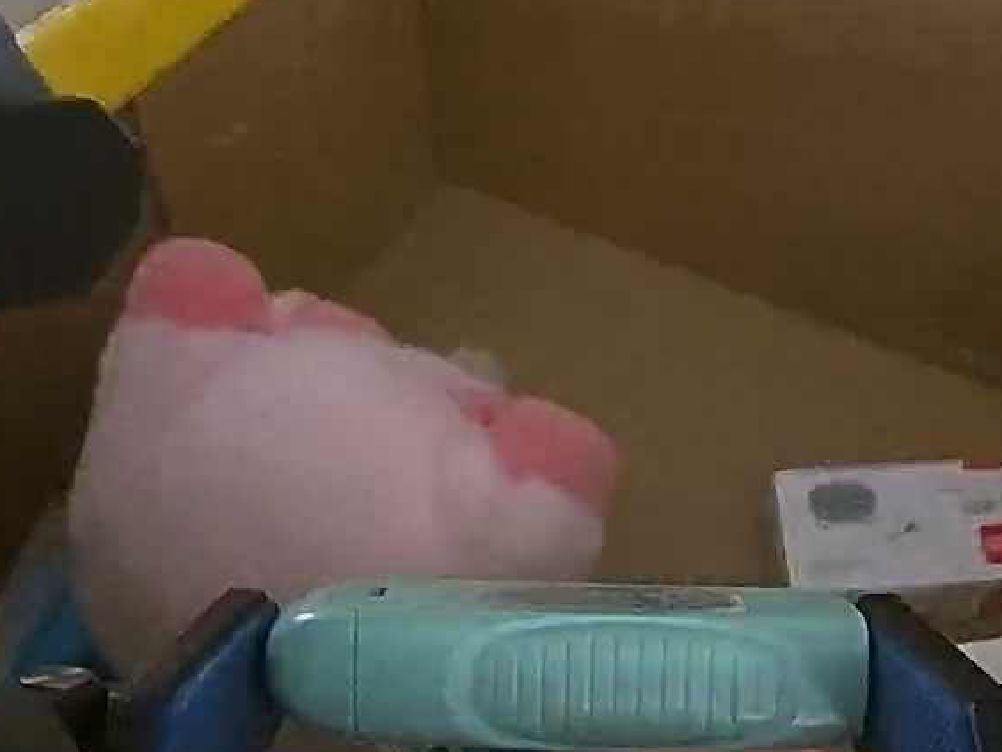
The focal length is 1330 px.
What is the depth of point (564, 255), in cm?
33.6
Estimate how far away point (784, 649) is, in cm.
12.2
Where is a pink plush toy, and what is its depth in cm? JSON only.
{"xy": [270, 443], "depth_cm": 18.1}
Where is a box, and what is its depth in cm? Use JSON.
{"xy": [764, 187], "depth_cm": 29.4}
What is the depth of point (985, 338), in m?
0.287
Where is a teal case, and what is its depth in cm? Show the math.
Location: (420, 660)
Edge pixels: (267, 662), (867, 676)
Size in the image = √((867 − 267)² + (676 − 662)²) = 600 px
True size ≈ 5.8 cm
Distance = focal length × true size / size in the image = 1330 × 5.8 / 600 = 12.9 cm
